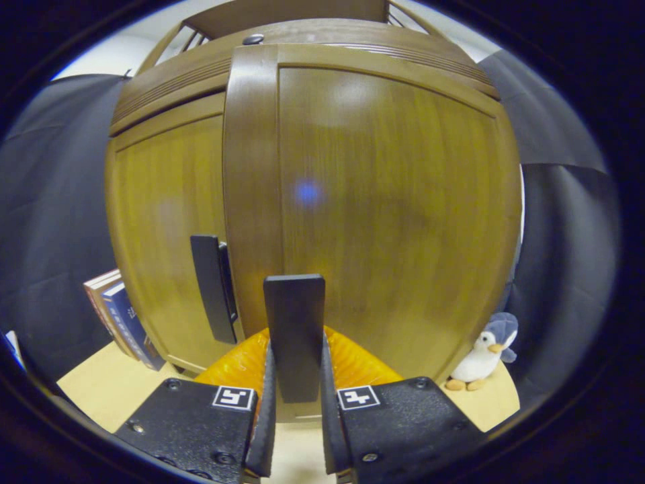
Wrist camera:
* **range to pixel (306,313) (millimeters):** 121
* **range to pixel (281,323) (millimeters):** 118
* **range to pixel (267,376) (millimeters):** 84
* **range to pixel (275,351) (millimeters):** 116
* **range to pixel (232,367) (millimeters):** 85
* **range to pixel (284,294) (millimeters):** 118
